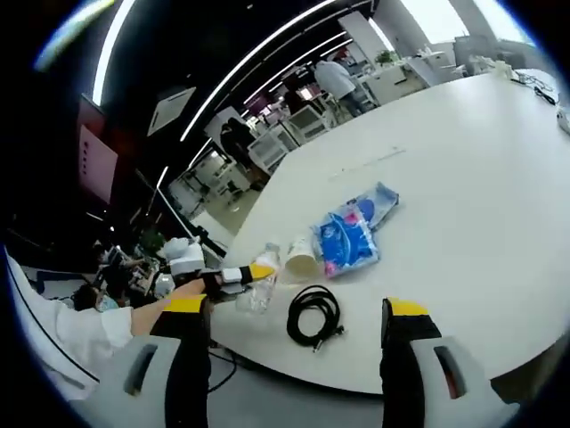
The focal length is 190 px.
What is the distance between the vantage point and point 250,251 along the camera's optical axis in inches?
24.98

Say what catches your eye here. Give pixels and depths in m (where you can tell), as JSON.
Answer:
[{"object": "coiled black cable", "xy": [313, 314]}, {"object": "blue tissue pack", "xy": [344, 241], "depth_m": 0.341}, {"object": "white table", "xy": [463, 169]}, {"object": "bottle", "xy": [258, 292], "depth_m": 0.316}, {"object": "tipped paper cup", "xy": [301, 260], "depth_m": 0.360}]

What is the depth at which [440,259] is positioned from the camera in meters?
0.221

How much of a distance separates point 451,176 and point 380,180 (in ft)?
0.634

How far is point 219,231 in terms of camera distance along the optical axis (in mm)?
2173

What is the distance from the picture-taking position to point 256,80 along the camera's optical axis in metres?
4.498

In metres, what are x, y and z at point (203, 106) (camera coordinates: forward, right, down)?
(3.794, -2.309, -2.828)

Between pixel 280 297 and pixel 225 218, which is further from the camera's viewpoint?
pixel 225 218

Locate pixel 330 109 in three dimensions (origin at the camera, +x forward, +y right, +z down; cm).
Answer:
(277.2, 62.8, -183.1)

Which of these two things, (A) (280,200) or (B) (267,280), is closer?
(B) (267,280)

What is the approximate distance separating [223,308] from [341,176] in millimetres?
566

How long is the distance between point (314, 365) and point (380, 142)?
674 mm

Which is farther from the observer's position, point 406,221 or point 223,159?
point 223,159

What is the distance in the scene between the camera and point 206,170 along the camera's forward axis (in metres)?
4.904

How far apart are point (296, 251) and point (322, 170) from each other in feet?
1.439

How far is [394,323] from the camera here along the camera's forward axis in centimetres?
7.8

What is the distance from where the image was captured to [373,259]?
301 millimetres

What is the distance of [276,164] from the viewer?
3153 mm
